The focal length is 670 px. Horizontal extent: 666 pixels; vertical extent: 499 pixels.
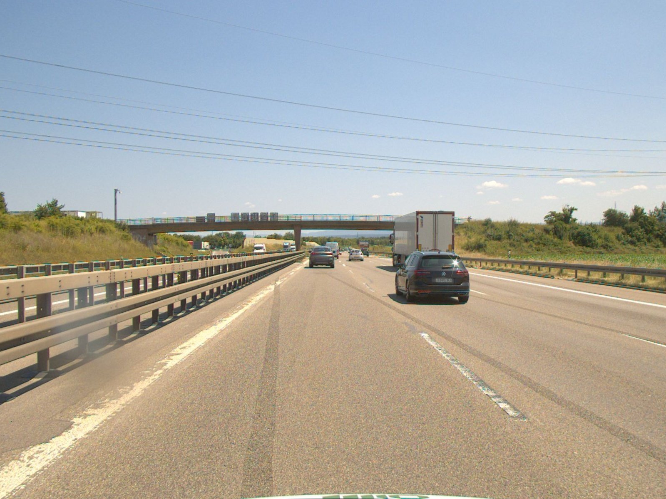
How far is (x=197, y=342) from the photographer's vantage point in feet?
35.3

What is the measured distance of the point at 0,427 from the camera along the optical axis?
5.77 metres

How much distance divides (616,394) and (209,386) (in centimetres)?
439

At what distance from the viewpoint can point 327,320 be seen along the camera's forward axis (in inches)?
554

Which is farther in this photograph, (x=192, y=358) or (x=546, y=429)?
(x=192, y=358)

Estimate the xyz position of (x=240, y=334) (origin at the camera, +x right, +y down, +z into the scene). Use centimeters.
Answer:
(-159, 141, 1166)

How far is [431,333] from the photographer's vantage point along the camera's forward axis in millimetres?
12082

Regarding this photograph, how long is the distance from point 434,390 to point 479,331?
209 inches

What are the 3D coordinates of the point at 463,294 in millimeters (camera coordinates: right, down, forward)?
(3414, 1130, 17593)

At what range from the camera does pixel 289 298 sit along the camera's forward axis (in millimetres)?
19721

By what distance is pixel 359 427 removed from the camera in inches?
227

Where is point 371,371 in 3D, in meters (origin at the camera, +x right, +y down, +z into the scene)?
(0.47, 1.44, 8.27)

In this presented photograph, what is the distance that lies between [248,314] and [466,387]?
8.33m

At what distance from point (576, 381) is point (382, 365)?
2.41 m

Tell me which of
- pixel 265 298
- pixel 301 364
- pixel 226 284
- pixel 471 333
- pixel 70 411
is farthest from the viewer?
pixel 226 284

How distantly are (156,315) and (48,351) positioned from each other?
536cm

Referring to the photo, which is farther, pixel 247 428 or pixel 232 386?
pixel 232 386

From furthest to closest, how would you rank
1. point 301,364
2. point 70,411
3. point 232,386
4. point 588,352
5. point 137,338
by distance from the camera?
point 137,338, point 588,352, point 301,364, point 232,386, point 70,411

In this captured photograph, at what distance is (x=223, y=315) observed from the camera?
586 inches

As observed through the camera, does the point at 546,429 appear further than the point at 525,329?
No

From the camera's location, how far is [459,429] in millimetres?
5693

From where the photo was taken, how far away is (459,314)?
1559cm

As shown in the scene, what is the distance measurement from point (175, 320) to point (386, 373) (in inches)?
276
